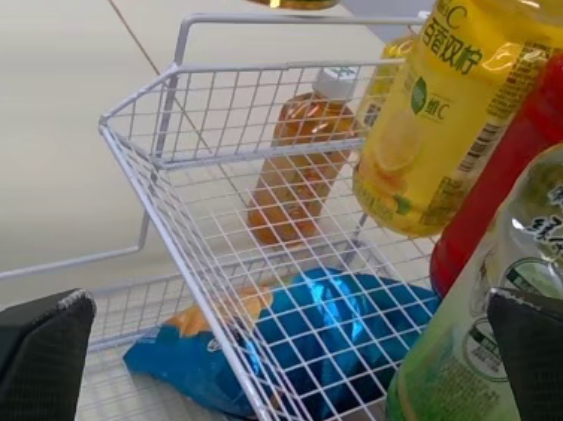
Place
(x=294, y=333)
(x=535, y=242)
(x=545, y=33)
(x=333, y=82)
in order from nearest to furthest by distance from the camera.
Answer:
1. (x=535, y=242)
2. (x=545, y=33)
3. (x=294, y=333)
4. (x=333, y=82)

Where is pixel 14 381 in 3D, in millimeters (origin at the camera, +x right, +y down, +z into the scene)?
(-32, 20, 66)

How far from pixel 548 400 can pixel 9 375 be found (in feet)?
0.24

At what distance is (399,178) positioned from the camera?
277mm

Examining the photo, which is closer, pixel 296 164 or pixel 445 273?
pixel 445 273

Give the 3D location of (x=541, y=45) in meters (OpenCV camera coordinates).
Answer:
(0.100, -0.063, 0.234)

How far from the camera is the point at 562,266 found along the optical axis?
0.469ft

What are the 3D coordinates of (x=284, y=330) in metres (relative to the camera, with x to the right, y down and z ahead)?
(0.001, 0.059, 0.284)

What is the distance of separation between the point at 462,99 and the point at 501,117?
0.058 ft

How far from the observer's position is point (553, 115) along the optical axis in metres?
0.21

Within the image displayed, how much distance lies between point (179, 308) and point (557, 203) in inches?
11.54

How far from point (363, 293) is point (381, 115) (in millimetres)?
93

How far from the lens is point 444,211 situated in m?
0.28

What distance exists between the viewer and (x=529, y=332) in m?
0.09

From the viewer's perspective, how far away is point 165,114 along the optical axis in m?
0.28

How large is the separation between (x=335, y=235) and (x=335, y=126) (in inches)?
4.11

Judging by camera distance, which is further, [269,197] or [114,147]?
[269,197]

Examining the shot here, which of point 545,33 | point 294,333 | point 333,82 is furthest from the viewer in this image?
point 333,82

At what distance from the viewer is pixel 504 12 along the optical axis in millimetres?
233

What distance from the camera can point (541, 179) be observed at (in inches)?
5.92

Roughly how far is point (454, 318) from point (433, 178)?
11.0 cm

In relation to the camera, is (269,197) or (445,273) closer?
(445,273)

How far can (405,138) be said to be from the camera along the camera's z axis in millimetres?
269
